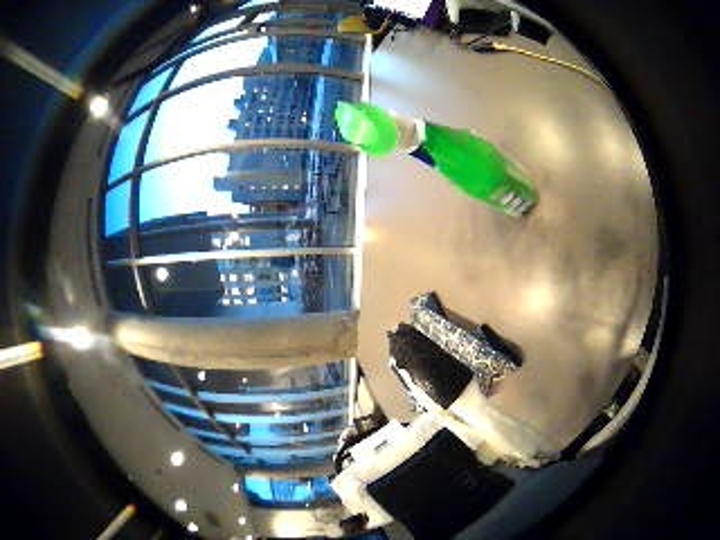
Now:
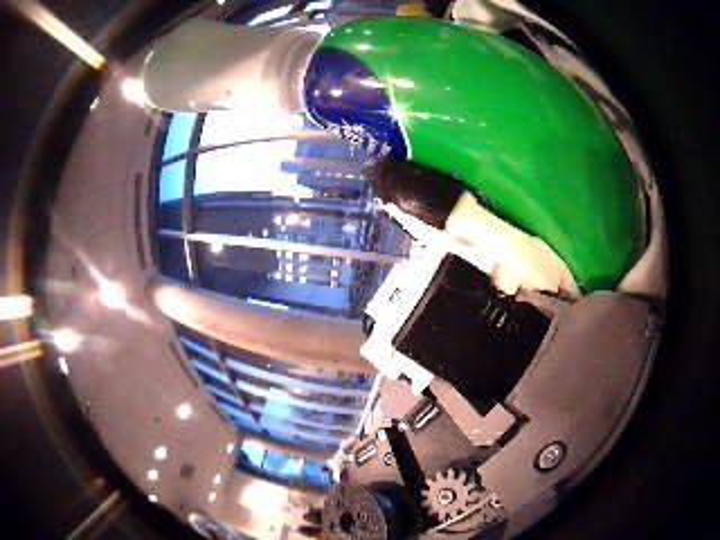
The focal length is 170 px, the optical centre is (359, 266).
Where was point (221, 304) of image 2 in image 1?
[182, 326]
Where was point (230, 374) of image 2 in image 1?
[206, 407]
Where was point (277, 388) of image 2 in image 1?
[257, 409]
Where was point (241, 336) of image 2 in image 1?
[209, 354]
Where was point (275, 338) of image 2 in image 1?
[244, 347]
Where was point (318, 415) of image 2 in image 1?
[305, 427]
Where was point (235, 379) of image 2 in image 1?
[212, 411]
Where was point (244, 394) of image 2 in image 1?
[226, 427]
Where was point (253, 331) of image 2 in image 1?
[219, 346]
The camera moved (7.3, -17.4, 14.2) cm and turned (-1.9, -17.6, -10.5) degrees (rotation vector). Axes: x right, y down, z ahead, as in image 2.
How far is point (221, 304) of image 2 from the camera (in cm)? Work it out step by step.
In image 1: (182, 326)
Lens distortion: too large to triangulate
Estimated depth: about 170.9 cm
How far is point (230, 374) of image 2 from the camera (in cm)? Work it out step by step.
In image 1: (206, 407)
Lens distortion: too large to triangulate
Estimated depth: about 303.7 cm
